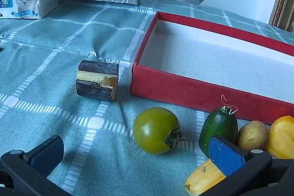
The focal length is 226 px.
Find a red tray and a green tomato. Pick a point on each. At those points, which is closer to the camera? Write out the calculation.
Red tray: at (199, 90), depth ≈ 19.8 cm
Green tomato: at (156, 129), depth ≈ 15.3 cm
Compare the depths: 15.3 < 19.8
Closer: green tomato
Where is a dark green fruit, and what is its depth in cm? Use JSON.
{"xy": [219, 128], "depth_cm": 15.7}
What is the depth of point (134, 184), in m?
0.142
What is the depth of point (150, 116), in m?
0.159
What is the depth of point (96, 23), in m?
0.357
